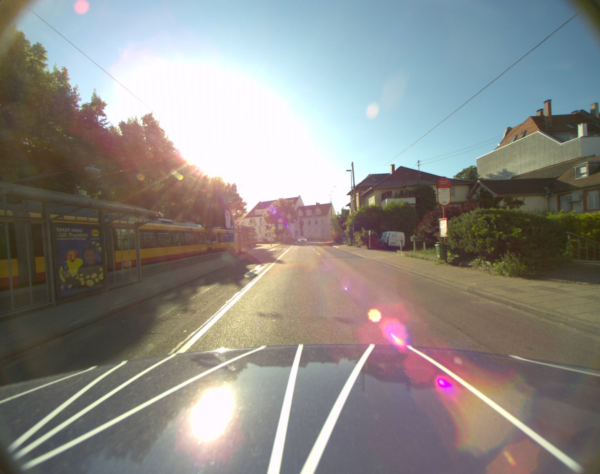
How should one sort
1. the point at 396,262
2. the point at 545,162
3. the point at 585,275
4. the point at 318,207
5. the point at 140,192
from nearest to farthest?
the point at 585,275 → the point at 396,262 → the point at 140,192 → the point at 545,162 → the point at 318,207

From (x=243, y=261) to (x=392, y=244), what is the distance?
13212 mm

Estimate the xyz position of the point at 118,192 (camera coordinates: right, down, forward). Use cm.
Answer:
(-1693, -433, 1958)

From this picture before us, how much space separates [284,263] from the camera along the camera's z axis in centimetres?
1282

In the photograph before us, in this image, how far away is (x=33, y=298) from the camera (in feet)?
22.7

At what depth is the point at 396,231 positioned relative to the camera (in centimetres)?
2314

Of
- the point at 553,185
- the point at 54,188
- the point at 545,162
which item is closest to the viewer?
the point at 54,188

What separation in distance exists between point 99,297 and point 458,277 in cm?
1112

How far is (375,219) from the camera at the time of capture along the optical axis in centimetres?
2335

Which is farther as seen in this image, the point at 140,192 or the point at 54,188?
the point at 140,192

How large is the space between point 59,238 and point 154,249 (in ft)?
34.7

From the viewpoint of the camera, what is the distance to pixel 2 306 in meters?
6.10

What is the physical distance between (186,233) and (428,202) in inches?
1042

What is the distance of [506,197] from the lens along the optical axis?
78.4 feet

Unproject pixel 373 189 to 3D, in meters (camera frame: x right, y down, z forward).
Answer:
(9.75, -6.70, 28.20)

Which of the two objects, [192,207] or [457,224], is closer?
[457,224]

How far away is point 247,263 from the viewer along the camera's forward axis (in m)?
13.6

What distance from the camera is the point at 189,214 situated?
95.9 feet

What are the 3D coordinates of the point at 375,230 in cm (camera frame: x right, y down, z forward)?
(844, -103, 2388)

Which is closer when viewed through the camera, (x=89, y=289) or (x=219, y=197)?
(x=89, y=289)

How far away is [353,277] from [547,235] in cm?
562

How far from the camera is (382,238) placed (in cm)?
2107

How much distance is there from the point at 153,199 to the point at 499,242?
87.0 feet
